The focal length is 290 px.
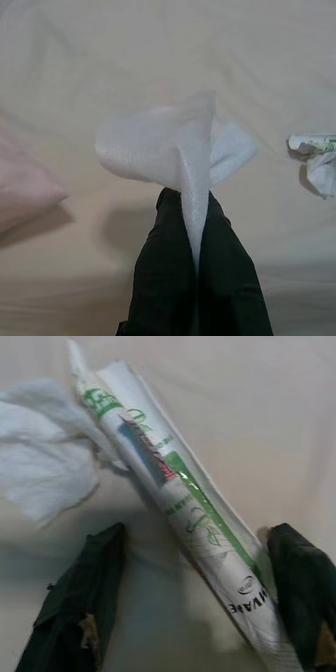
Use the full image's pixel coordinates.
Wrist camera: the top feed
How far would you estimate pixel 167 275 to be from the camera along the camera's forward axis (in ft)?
0.197

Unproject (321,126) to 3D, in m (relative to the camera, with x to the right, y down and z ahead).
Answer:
(0.153, -0.041, 0.290)

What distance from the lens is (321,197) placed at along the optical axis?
247mm

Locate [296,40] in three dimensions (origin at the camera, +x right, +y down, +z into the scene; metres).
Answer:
(0.167, -0.166, 0.374)

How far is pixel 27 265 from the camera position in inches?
8.75

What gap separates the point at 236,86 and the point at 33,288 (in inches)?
11.19

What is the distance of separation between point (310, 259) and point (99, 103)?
24.7cm

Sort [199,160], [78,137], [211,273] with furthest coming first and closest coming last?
[78,137] → [199,160] → [211,273]

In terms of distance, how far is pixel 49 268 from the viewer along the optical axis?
22.2 cm

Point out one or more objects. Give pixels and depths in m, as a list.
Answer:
- crumpled white tissue (168, 143): 0.088 m

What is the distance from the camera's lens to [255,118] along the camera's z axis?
0.297 metres

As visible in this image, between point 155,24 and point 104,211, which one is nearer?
point 104,211

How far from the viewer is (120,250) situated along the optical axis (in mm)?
225

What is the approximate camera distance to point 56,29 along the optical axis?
0.377 meters

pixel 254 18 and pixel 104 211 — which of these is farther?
pixel 254 18

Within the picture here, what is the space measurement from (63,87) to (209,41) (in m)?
0.195

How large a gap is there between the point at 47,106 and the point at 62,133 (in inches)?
1.68

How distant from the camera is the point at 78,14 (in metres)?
0.398
